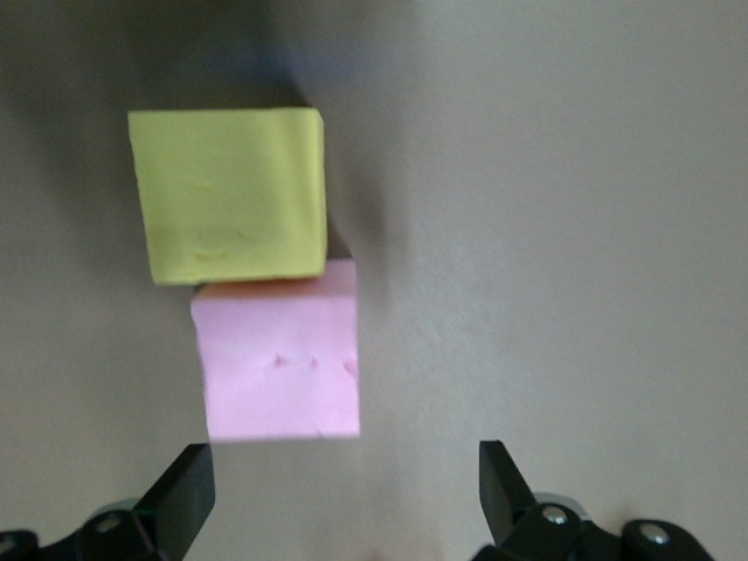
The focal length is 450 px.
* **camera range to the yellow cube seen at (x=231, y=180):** 15.4 cm
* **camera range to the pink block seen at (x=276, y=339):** 16.9 cm
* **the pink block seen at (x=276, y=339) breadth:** 5.8 cm
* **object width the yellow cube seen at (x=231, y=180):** 6.2 cm
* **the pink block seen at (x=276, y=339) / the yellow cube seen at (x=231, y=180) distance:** 5.9 cm
